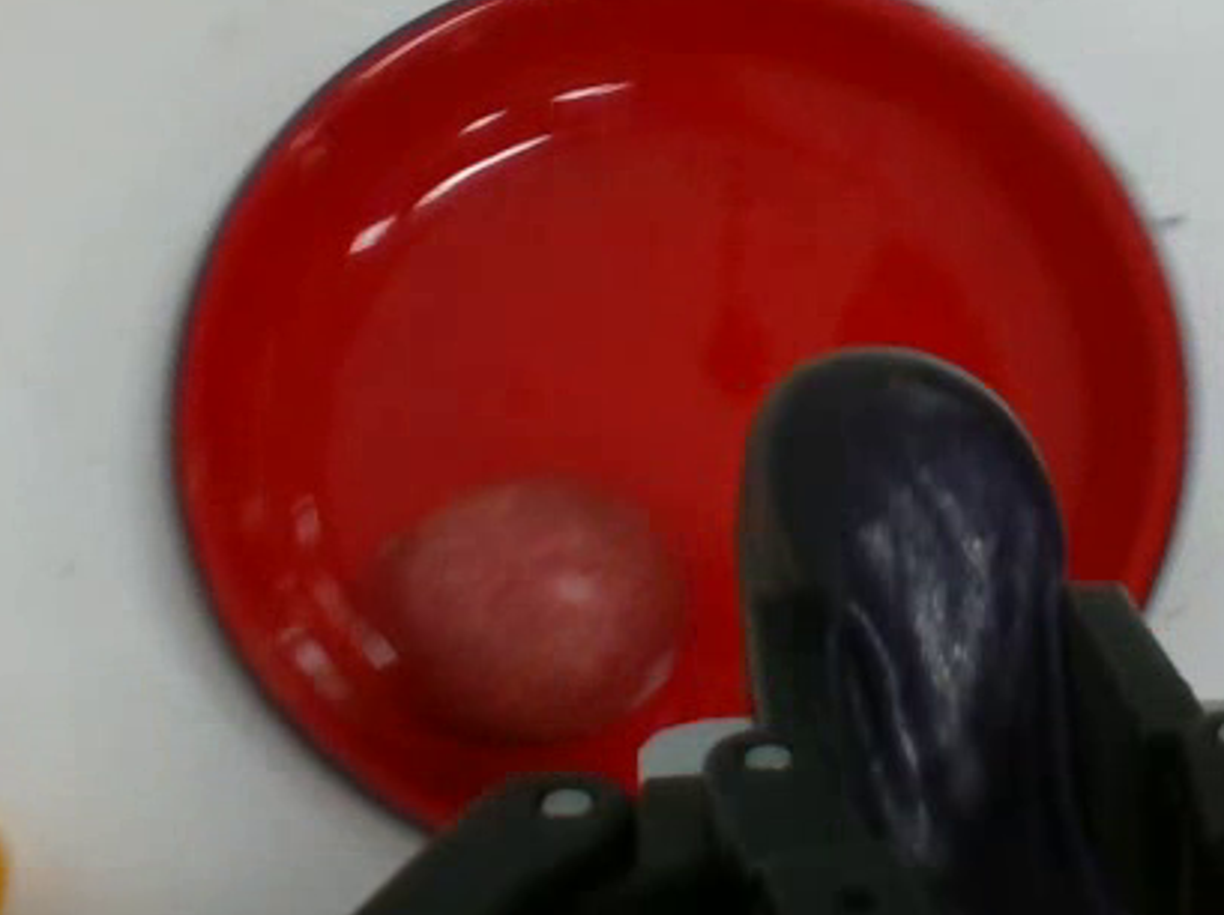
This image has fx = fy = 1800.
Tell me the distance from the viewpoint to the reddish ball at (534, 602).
15.2 inches
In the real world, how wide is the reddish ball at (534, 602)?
2.5 inches
